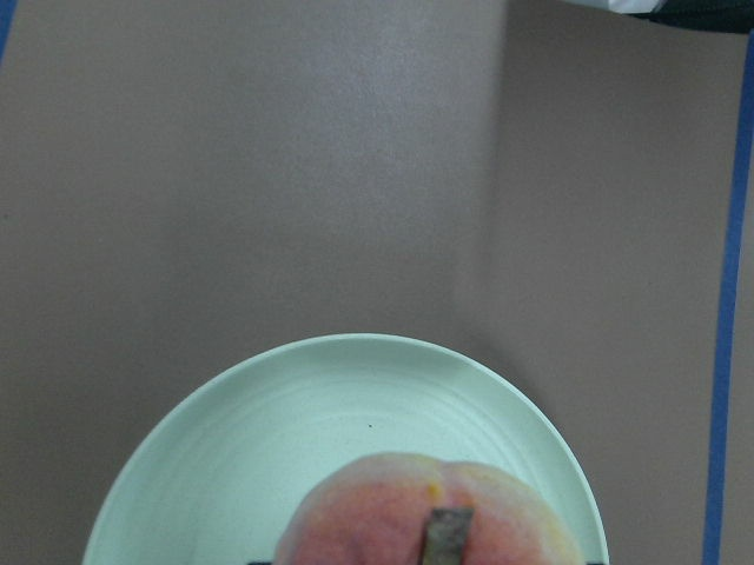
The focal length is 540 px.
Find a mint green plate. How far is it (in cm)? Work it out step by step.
Location: (207, 493)
Edge pixels: (136, 450), (568, 448)
Apparent size = sqrt((568 - 136)^2 + (450 - 448)^2) = 432 px
True size: about 19.7 cm
Distance = focal length * true size / apparent size = 540 * 19.7 / 432 = 24.6 cm
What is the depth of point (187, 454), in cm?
24.4
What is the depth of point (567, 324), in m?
0.299
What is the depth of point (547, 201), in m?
0.305
